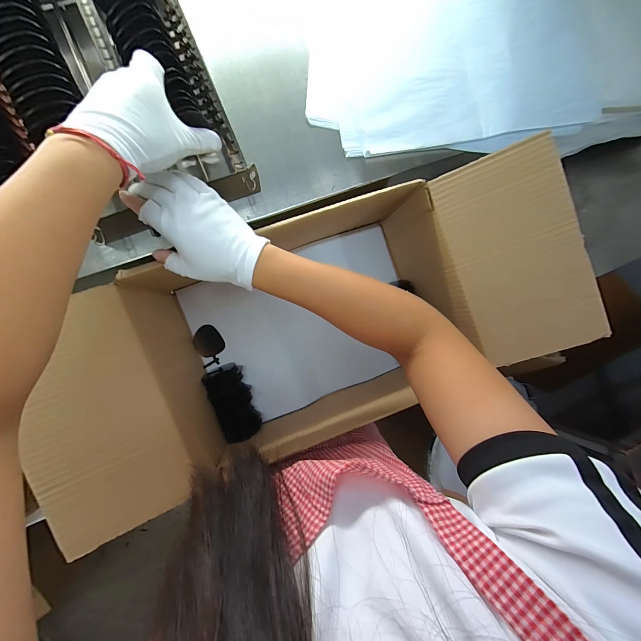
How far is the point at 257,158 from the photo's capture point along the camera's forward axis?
0.383 m

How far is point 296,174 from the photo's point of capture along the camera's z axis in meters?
0.390

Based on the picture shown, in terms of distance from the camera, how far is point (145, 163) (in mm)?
237

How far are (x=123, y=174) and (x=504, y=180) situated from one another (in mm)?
414

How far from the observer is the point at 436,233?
0.391 metres

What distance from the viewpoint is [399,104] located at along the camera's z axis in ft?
1.327

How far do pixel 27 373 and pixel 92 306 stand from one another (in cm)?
17.1

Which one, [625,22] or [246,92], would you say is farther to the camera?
[625,22]

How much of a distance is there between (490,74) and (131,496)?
2.436ft

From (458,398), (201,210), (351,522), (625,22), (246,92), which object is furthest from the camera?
(625,22)

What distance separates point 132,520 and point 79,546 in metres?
0.056

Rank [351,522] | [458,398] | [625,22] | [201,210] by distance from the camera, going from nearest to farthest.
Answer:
[351,522] → [458,398] → [201,210] → [625,22]

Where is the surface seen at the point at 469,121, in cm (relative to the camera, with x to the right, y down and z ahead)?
(22.0, -29.4, 41.6)

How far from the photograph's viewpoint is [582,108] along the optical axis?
446 mm

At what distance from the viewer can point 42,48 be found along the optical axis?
0.254 m

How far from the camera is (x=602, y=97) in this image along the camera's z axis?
0.456 meters

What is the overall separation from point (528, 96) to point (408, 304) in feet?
1.354

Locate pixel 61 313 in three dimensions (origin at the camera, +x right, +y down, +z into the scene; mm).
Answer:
(-178, -5, 193)

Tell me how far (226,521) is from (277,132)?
1.457 feet

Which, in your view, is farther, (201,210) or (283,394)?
(283,394)

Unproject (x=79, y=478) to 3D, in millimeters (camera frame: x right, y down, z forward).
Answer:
(-267, 175, 312)

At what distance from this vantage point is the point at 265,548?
0.188 m
